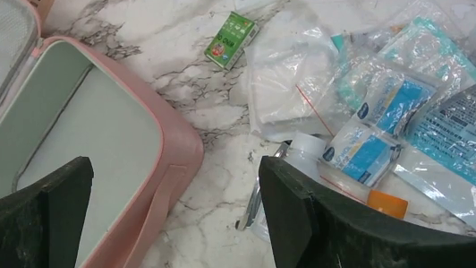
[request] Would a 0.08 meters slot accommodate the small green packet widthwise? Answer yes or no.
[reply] Yes
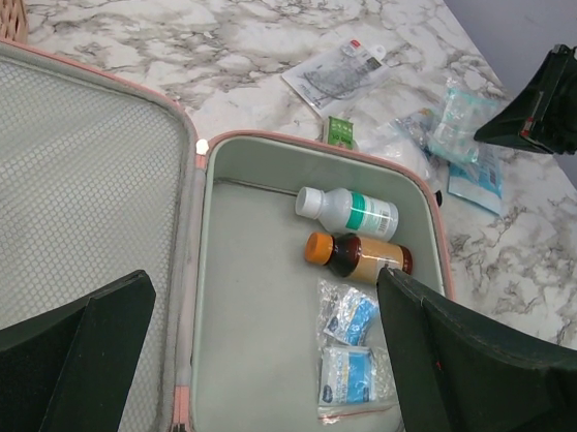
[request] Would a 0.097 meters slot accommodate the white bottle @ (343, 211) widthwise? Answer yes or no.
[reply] Yes
